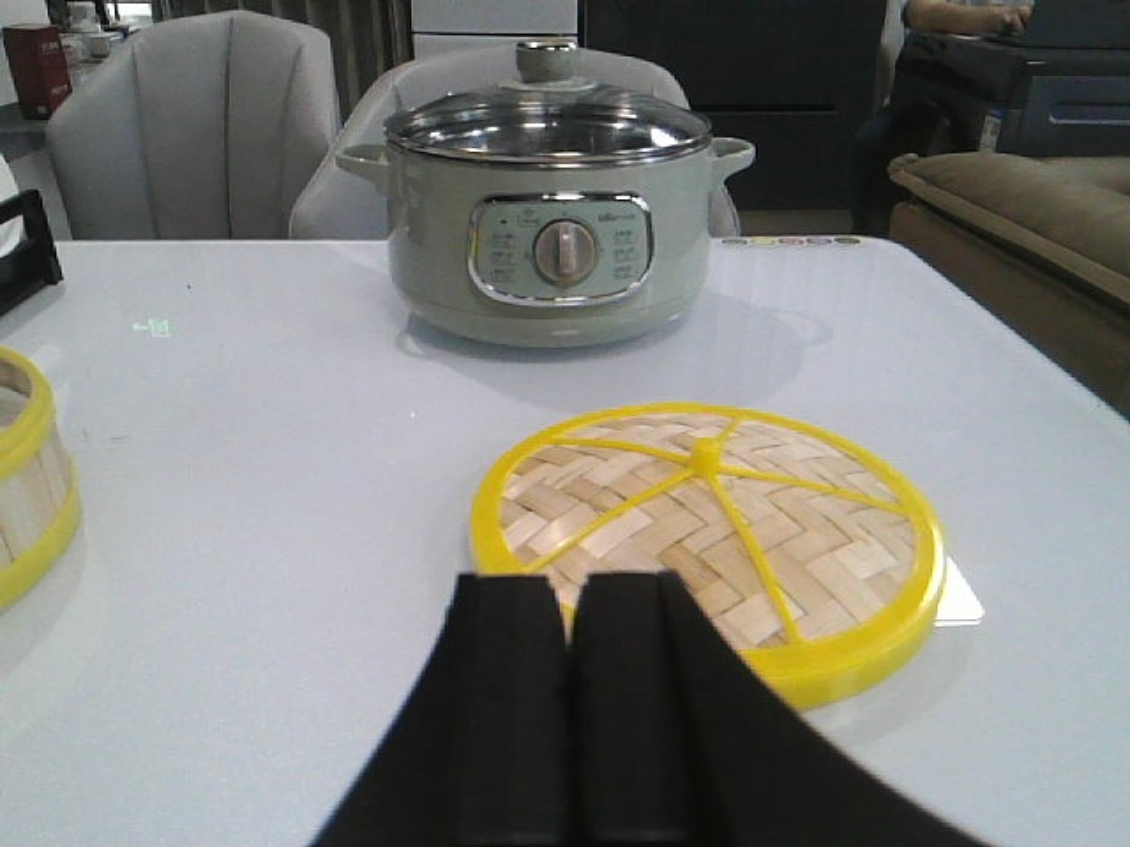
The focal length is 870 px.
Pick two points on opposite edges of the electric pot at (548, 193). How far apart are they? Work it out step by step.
Real size ≈ 25.6 cm
Edge pixels: (386, 120), (697, 291)
Size in pixels = √((697 − 386)² + (291 − 120)²) = 355 px
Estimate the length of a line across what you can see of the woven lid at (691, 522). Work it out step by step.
Real size ≈ 21.4 cm
Edge pixels: (508, 453), (932, 615)
Size in pixels = √((932 − 508)² + (615 − 453)²) = 454 px
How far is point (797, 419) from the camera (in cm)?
54.5
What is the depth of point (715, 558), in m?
0.362
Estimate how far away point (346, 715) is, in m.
0.330
